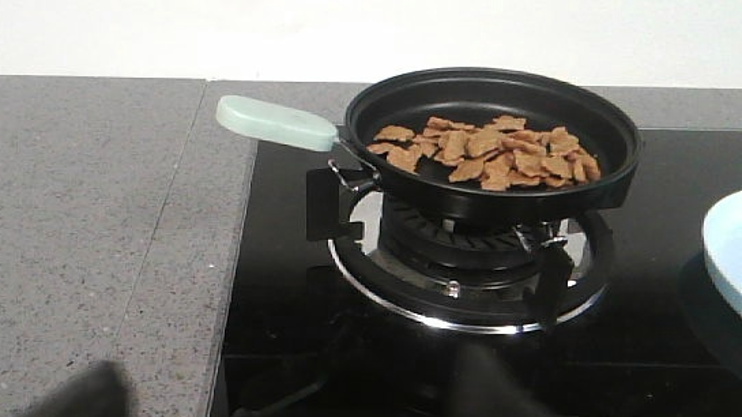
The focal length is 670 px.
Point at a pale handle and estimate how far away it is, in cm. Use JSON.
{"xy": [253, 117], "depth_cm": 32.9}
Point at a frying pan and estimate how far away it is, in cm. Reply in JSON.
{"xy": [474, 96], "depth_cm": 45.7}
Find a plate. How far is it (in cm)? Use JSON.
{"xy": [722, 225], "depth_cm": 43.0}
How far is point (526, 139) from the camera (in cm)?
39.6
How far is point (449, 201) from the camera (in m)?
0.338
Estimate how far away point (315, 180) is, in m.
0.391
